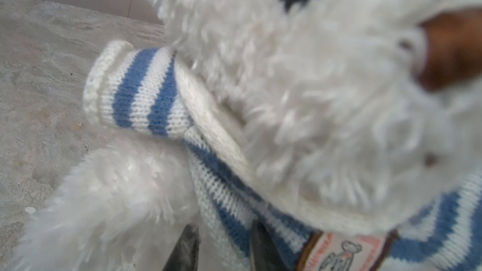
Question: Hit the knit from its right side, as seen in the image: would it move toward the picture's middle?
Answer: yes

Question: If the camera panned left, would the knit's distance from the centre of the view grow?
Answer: yes

